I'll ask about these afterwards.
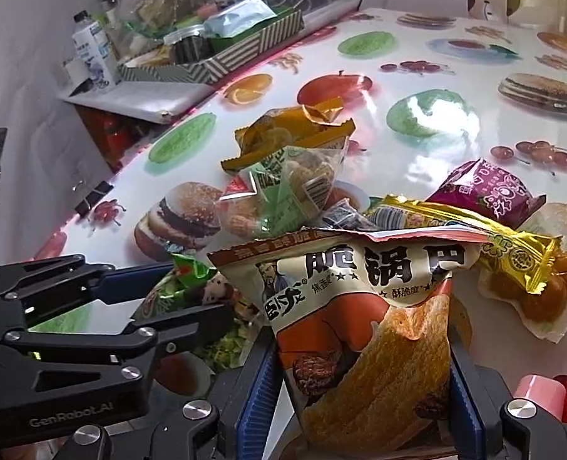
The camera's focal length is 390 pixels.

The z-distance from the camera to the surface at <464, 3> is 55.5 cm.
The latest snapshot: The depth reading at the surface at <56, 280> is 18.1 cm.
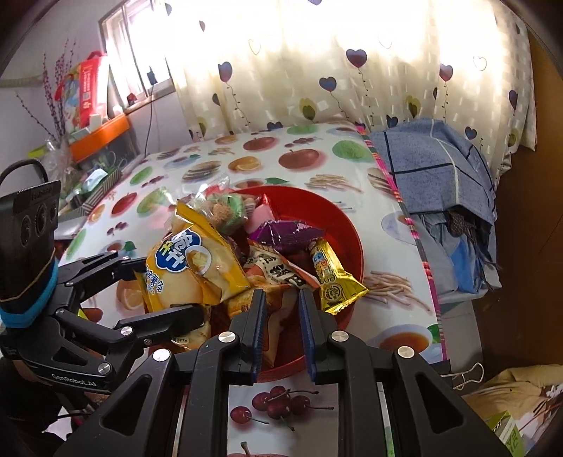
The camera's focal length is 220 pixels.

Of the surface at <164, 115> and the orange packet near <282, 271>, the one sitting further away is the surface at <164, 115>.
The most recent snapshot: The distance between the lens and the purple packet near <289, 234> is 19.8 cm.
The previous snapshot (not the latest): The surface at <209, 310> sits 17.7 cm from the camera.
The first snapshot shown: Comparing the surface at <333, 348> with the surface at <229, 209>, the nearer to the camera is the surface at <333, 348>.
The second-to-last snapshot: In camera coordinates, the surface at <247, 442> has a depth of 7.7 cm.
